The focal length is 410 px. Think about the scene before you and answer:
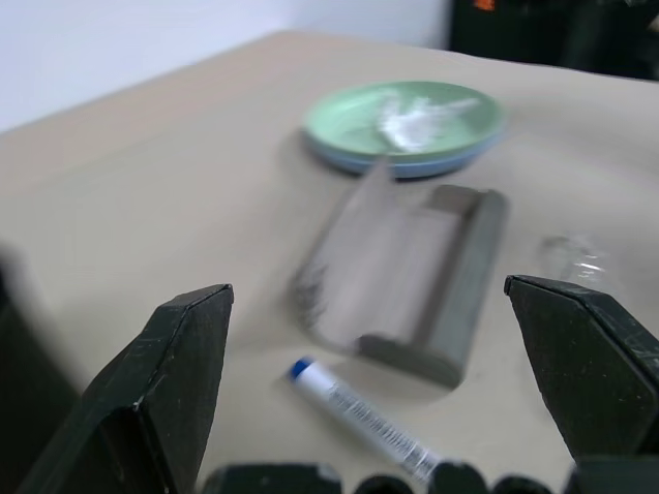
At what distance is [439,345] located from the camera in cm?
18.0

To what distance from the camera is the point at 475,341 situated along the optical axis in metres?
0.214

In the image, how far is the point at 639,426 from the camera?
62mm

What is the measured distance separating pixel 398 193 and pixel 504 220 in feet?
0.276

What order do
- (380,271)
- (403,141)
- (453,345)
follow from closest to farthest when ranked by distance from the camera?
(453,345), (380,271), (403,141)

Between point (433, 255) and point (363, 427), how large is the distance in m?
0.119

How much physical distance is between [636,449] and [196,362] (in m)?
0.074

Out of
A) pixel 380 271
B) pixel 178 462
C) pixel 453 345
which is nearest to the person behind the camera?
pixel 178 462

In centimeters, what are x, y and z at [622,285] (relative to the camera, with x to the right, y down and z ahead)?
(17.0, 2.3, 23.4)

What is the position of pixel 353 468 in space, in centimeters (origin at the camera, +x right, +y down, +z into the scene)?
(1.0, 9.3, 16.8)

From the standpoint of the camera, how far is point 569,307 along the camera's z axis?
78mm

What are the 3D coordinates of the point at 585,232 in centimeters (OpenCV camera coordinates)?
(17.0, -1.0, 26.9)

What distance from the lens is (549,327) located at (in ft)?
0.280

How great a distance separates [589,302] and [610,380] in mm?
14

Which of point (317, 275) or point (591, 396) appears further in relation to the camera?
point (317, 275)

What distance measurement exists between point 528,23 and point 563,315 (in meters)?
0.950

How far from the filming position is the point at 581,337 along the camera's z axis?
7.4cm

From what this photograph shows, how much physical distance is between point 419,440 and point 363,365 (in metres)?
0.043

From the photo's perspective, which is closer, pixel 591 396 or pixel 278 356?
pixel 591 396

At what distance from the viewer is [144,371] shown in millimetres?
62

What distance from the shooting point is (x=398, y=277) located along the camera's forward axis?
0.796 feet

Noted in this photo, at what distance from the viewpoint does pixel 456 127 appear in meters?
0.371
